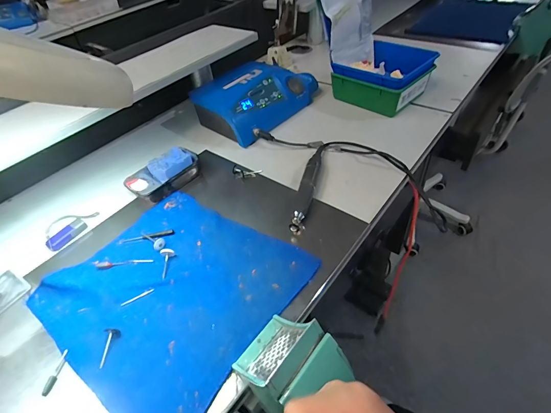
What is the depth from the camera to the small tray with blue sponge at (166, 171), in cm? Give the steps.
Opposite edges: (133, 193), (197, 155)
Real span across the view ≈ 13.6 cm
Apparent span = √((197 - 133)² + (193 - 155)²) = 74 px
Focal length ≈ 320 px
Distance = focal length × real span / apparent span = 320 × 13.6 / 74 = 58.8 cm
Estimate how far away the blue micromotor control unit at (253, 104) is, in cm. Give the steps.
Opposite edges: (205, 127), (309, 73)
Real span across the view ≈ 26.9 cm
Apparent span = √((309 - 205)² + (127 - 73)²) = 117 px
Distance = focal length × real span / apparent span = 320 × 26.9 / 117 = 73.6 cm
